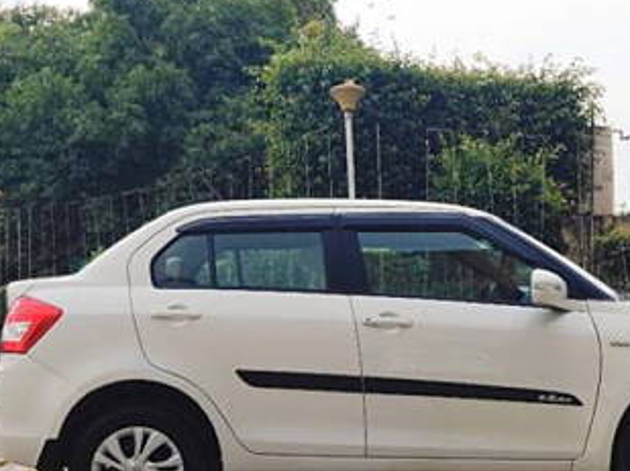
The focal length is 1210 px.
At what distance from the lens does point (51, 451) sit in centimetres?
603

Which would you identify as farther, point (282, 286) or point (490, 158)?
point (490, 158)

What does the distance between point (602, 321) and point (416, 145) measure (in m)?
10.0

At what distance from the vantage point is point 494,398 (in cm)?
597

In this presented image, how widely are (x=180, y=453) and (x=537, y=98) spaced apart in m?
11.1

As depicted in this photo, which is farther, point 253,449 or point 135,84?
point 135,84

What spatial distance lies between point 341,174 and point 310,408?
9.62m

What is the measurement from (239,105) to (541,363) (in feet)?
66.2

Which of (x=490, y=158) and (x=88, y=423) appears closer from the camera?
(x=88, y=423)

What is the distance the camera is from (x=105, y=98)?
86.1 ft

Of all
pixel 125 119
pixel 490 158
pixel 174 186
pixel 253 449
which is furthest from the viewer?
pixel 125 119

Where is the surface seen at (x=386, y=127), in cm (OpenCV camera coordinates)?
(93, -140, 1584)

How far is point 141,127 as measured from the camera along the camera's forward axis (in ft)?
82.8

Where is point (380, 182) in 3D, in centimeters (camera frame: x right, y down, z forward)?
(83, -67, 1537)

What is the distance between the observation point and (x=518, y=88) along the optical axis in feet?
52.6

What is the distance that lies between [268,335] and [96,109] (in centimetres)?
2004

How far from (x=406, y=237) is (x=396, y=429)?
102 centimetres

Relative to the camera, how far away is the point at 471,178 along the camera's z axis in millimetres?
14463

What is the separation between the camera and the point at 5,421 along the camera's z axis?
20.0 ft

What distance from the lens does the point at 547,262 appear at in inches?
245

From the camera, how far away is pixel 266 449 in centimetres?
602

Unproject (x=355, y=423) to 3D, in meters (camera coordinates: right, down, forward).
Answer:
(0.20, 0.94, 6.03)

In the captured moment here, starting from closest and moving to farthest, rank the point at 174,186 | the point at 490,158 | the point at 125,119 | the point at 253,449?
the point at 253,449, the point at 490,158, the point at 174,186, the point at 125,119
